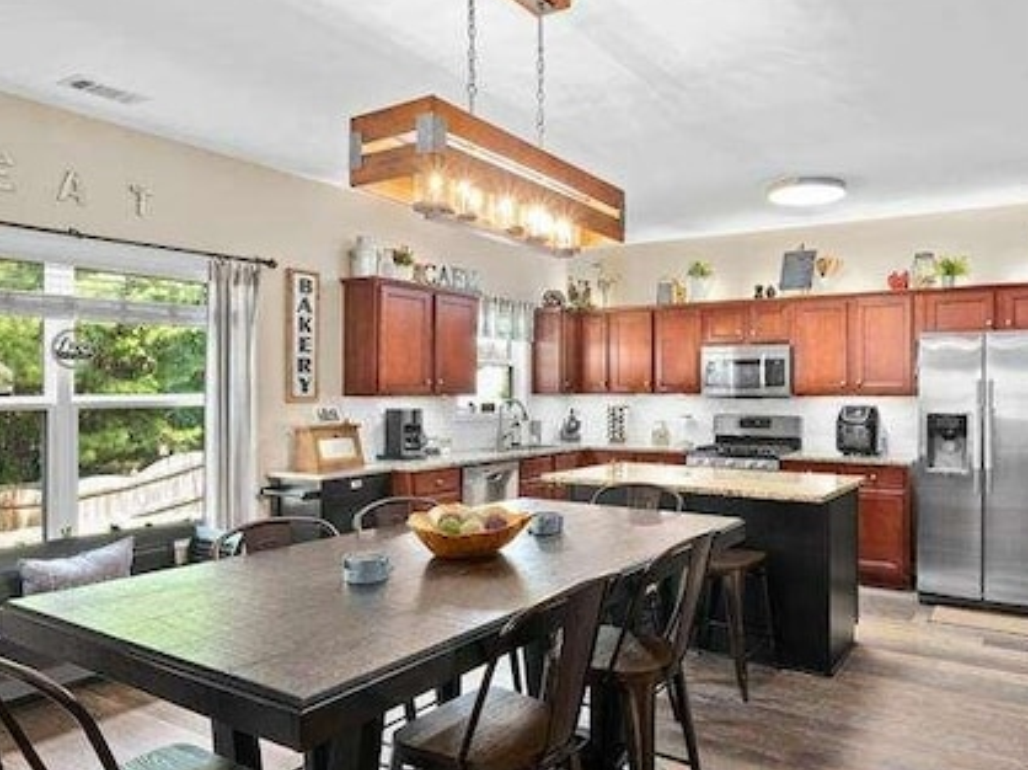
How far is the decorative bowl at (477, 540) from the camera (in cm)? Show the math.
Endpoints: (408, 523), (528, 523)
Physical span ≈ 37.8 cm
Span in the image = 528 - 408 = 120 px
Focal length ≈ 810 px
Distance = focal length · physical span / span in the image = 810 · 37.8 / 120 = 255.1 cm
